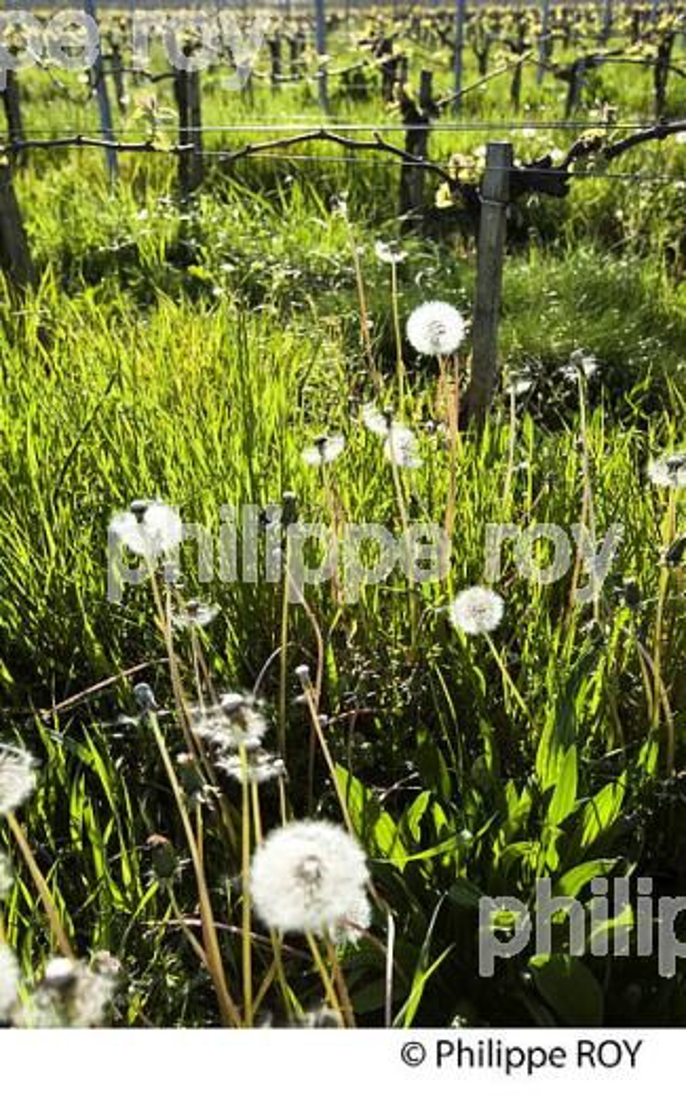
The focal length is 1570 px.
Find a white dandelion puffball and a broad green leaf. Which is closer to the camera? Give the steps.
White dandelion puffball: pixel (309, 878), depth ≈ 57.8 cm
Broad green leaf: pixel (568, 988), depth ≈ 72.0 cm
Depths: 57.8 < 72.0
Closer to the camera: white dandelion puffball
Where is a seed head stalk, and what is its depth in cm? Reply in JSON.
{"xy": [201, 887], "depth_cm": 63.7}
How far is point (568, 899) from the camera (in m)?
0.747
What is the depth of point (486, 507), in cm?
104.4
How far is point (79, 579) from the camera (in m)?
0.973
